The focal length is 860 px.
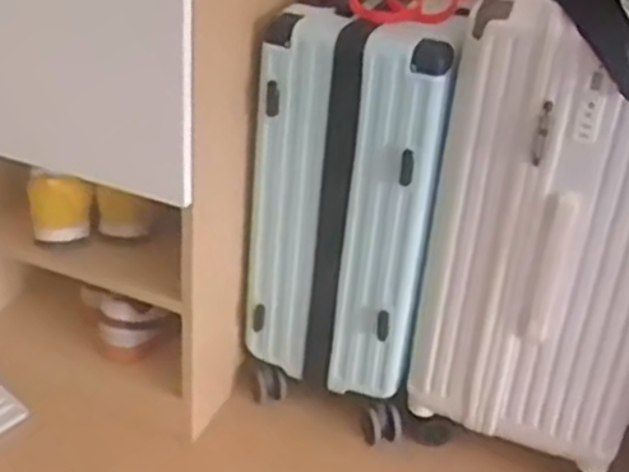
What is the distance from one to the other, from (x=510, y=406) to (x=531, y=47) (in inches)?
20.62

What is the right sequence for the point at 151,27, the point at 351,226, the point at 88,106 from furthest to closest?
the point at 351,226, the point at 88,106, the point at 151,27

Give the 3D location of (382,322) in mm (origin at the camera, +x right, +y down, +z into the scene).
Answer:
(95, 122, 1239)

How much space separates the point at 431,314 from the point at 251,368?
1.033 ft

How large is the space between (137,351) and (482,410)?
51.5cm

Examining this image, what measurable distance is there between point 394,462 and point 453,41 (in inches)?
24.04

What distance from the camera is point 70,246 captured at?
124.6 centimetres

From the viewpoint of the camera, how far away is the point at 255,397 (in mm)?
1386

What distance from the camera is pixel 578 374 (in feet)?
3.855

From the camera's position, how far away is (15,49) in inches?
42.19

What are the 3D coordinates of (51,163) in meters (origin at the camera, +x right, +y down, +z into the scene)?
(-0.358, -0.098, 1.156)

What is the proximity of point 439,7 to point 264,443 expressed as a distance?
686 mm

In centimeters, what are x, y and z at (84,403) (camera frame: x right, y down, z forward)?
(-34.6, 25.2, 130.0)

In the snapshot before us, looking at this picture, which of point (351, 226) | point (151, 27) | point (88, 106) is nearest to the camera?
point (151, 27)

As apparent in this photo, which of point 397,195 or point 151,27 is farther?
point 397,195

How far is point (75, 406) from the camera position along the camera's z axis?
1.300 m

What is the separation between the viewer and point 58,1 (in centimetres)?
101.6

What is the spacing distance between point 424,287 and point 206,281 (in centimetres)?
33.8

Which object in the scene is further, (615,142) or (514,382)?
(514,382)

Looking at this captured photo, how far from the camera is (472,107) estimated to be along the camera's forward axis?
1056 millimetres

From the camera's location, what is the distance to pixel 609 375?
3.856 feet

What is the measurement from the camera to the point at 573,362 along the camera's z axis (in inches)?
46.05

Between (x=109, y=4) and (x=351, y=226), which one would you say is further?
(x=351, y=226)
